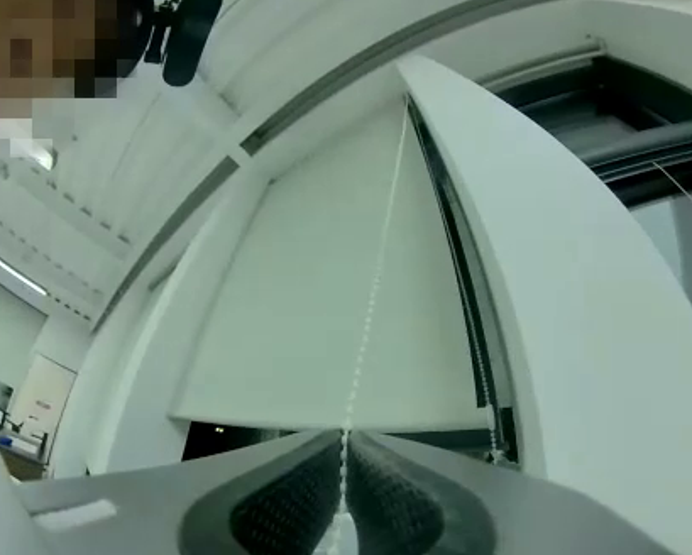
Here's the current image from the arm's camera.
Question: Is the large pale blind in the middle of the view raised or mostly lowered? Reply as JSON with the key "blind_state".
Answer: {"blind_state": "mostly lowered"}

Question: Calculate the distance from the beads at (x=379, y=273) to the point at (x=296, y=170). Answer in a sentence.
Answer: That's roughly 849mm.

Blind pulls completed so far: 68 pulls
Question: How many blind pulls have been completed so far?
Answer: 68 pulls

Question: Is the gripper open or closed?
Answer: The gripper is closed, with its fingertips together at the beaded cord.

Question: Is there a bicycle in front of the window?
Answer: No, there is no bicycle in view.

